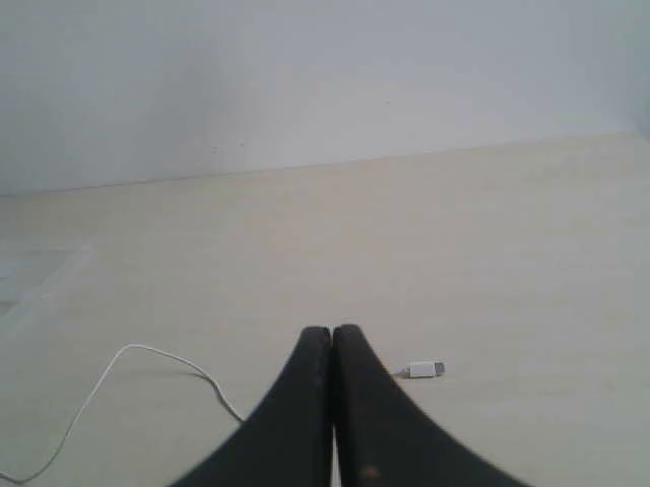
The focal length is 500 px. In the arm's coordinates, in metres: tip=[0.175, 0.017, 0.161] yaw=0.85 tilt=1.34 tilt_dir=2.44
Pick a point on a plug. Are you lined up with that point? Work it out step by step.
Plug: pixel (426, 368)
Going straight down, the gripper lands: below the image
Offset right in the image ≈ 0.059 m
Offset up in the image ≈ 0.161 m
Image right, in the arm's axes = (cos(yaw), sin(yaw)) = (cos(0.85), sin(0.85)) = (0.660, 0.751)
Image up, in the arm's axes = (-sin(yaw), cos(yaw)) = (-0.751, 0.660)
Move = offset right × image right + offset up × image up = 0.059 × (0.660, 0.751) + 0.161 × (-0.751, 0.660) = (-0.082, 0.151) m
New position = tip + move = (0.175, 0.017) + (-0.082, 0.151) = (0.093, 0.168) m
Distance to move = √((-0.082)² + 0.151²) = 0.172 m
Lined up (within 0.02 m)? 0.172 ≥ 0.02, so no
